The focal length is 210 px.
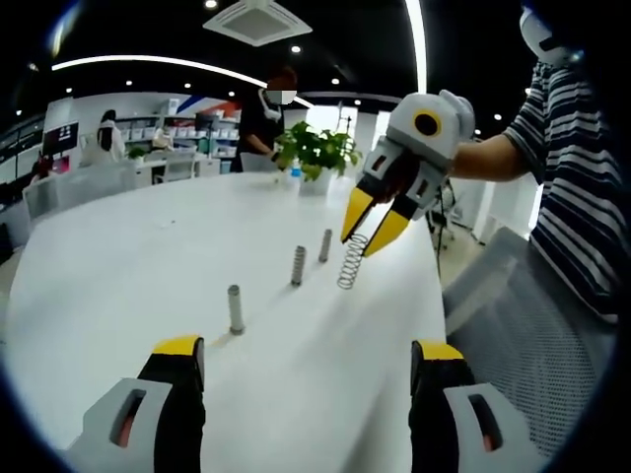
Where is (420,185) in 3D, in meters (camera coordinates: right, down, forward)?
(0.107, -0.057, 0.180)

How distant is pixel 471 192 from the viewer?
3689 millimetres

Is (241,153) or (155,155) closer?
(241,153)

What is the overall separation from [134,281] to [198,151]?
12.750 ft

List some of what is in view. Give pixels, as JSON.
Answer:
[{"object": "mesh chair", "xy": [532, 324]}]

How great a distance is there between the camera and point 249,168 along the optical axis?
139.7cm

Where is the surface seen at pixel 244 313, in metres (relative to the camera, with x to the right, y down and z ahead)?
(-0.079, 0.081, 0.224)

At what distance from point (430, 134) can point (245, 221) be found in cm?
44.1

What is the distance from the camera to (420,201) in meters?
0.174

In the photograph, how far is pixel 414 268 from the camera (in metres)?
0.394

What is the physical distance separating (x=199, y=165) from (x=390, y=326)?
3.087 metres

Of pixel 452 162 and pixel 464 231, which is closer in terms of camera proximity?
pixel 452 162

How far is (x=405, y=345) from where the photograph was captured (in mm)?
209

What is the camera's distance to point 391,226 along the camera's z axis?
167mm

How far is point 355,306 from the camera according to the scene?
267mm

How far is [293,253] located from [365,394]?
27.0cm

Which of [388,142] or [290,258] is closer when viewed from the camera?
[388,142]

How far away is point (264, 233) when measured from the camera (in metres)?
0.446
